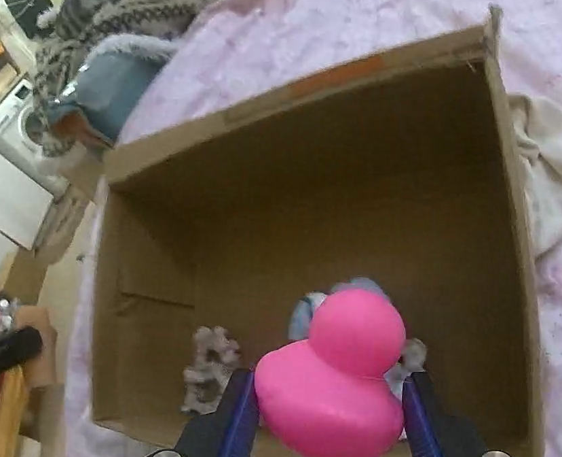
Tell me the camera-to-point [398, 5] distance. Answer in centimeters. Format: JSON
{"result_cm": 61.9}
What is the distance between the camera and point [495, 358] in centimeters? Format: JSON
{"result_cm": 20.7}
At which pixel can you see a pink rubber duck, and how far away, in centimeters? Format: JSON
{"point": [336, 384], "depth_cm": 10.1}
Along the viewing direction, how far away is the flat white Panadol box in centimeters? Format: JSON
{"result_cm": null}
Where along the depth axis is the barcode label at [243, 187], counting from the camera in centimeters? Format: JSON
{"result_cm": null}
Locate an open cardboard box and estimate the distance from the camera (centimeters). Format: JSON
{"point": [518, 230], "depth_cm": 13.7}
